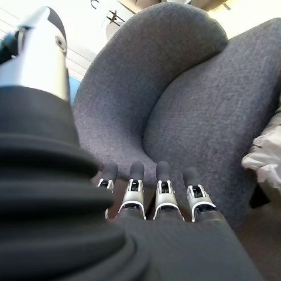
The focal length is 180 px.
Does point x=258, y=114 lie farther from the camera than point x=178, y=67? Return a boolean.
false
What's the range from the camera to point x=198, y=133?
0.565 m.
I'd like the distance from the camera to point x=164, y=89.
0.965 m from the camera.
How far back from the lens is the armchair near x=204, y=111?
The armchair near x=204, y=111 sits about 0.586 m away.
